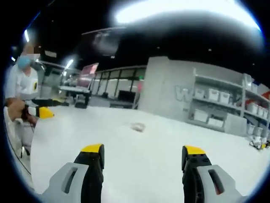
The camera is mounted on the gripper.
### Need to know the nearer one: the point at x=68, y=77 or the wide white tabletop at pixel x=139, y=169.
The wide white tabletop at pixel x=139, y=169 sits closer.

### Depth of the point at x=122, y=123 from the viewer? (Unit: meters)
Roughly 0.481 meters from the viewpoint.

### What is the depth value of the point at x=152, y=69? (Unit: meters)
Around 2.970 meters.

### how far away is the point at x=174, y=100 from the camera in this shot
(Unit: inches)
I'd say 106.4 inches.

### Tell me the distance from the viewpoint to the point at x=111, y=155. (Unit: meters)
Roughly 0.188 meters from the viewpoint.

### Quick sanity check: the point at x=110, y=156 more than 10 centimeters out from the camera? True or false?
True

